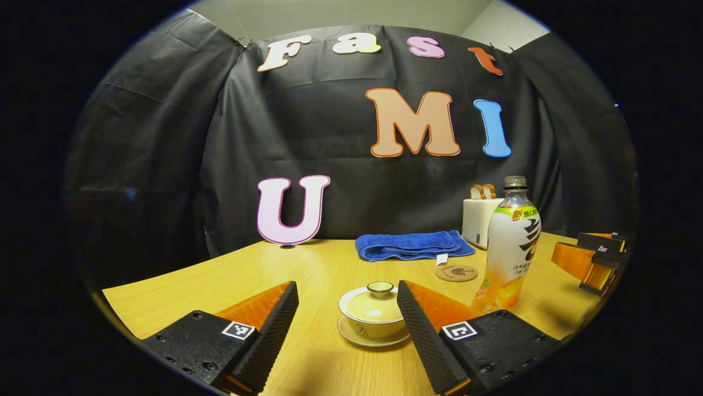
For this image, is the camera closer to the point at 414,331 or not, when compared with the point at 446,65?
(A) No
(B) Yes
Answer:
B
In this picture, how far from the camera is the point at 379,78?
(A) 26.6 centimetres
(B) 43.4 centimetres
(C) 115.7 centimetres
(D) 70.9 centimetres
Answer:
D
How much extra depth does the point at 310,97 have over the point at 248,303?
(A) 42.3 centimetres
(B) 65.6 centimetres
Answer:
B
distance the point at 310,97 and the point at 248,303
(A) 59.0 centimetres
(B) 39.2 centimetres
(C) 88.9 centimetres
Answer:
C
Less than 98 centimetres from the camera: is that where the point at 424,180 is?
(A) Yes
(B) No
Answer:
A
please estimate depth for the point at 323,311
(A) 95.0 centimetres
(B) 23.5 centimetres
(C) 47.2 centimetres
(D) 11.7 centimetres
Answer:
B
